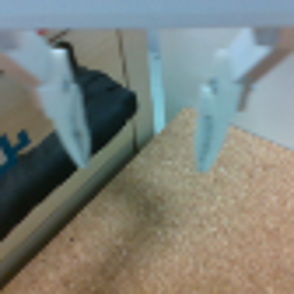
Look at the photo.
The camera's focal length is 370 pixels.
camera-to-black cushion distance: 0.252 metres
